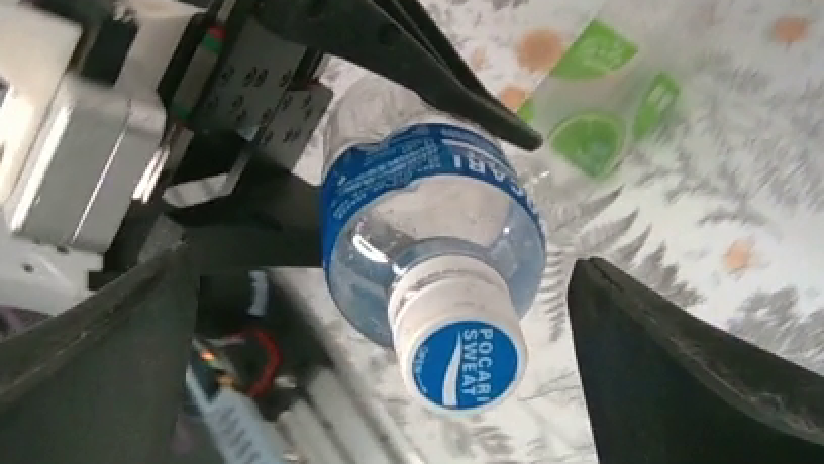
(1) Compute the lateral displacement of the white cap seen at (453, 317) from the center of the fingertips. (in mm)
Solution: right by 16
